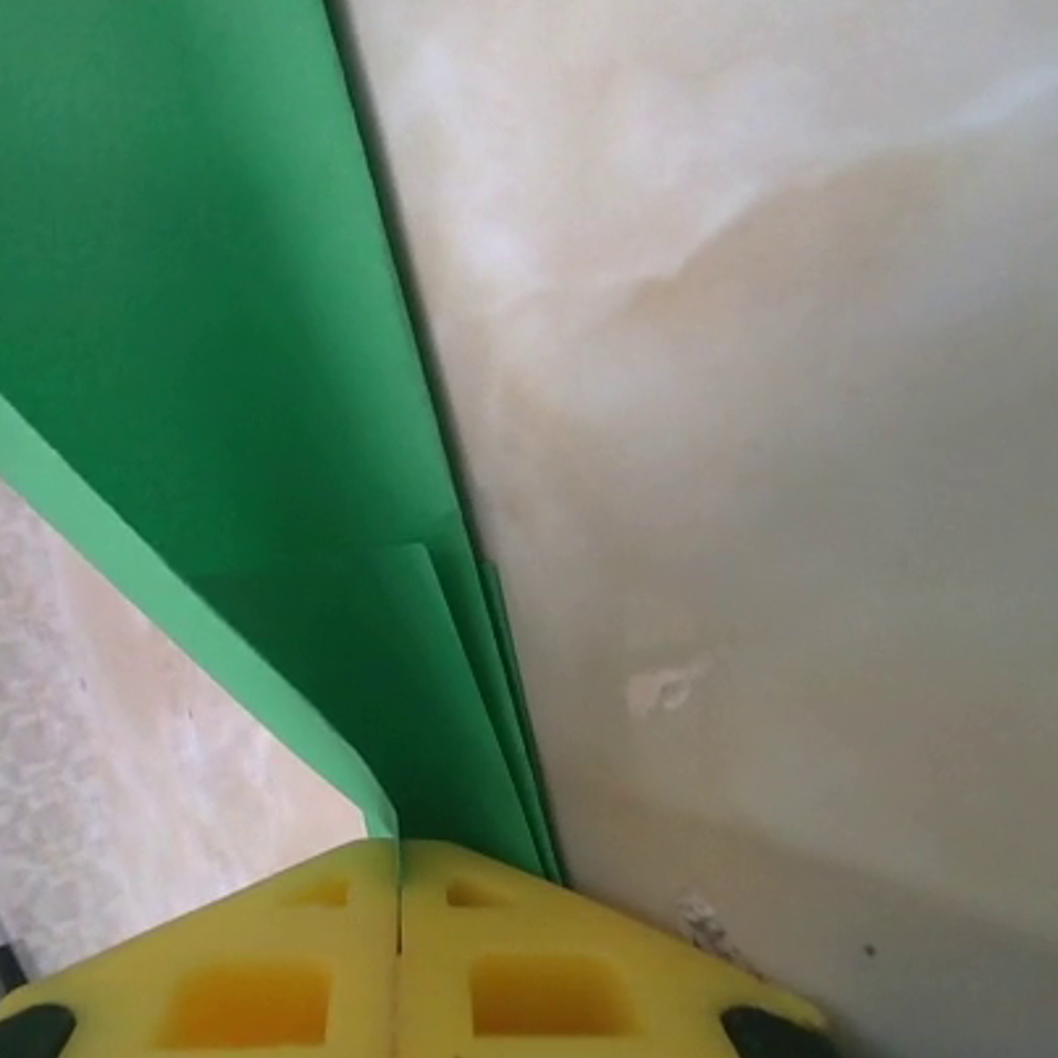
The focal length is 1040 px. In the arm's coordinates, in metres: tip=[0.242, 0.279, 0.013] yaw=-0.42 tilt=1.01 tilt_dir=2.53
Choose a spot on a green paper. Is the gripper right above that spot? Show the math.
Green paper: at (22, 108)
Going straight down, the gripper lands at: (462, 869)
Offset right in the image ≈ -0.031 m
Offset up in the image ≈ 0.068 m
Image right, in the arm's axes = (cos(yaw), sin(yaw)) = (cos(-0.42), sin(-0.42)) = (0.913, -0.408)
Image up, in the arm's axes = (-sin(yaw), cos(yaw)) = (0.408, 0.913)
Move = offset right × image right + offset up × image up = -0.031 × (0.913, -0.408) + 0.068 × (0.408, 0.913) = (-0.001, 0.075) m
Target = tip + move = (0.242, 0.279) + (-0.001, 0.075) = (0.241, 0.354) m
Distance to move = √((-0.001)² + 0.075²) = 0.075 m
Lined up (within 0.02 m)? 0.075 ≥ 0.02, so no
